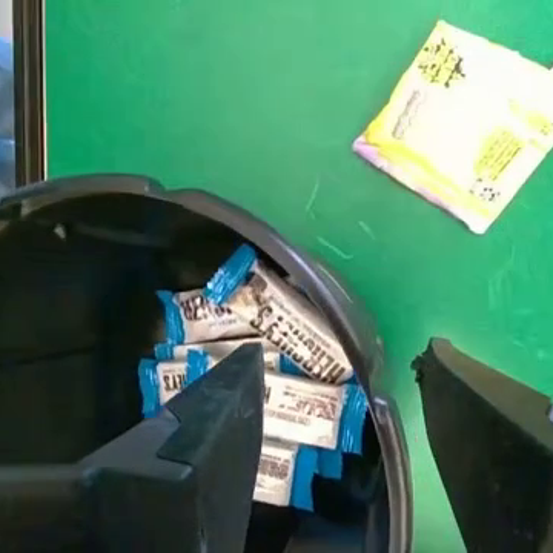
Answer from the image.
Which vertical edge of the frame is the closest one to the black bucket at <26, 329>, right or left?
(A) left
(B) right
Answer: A
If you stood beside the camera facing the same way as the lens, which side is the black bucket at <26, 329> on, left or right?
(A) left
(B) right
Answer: A
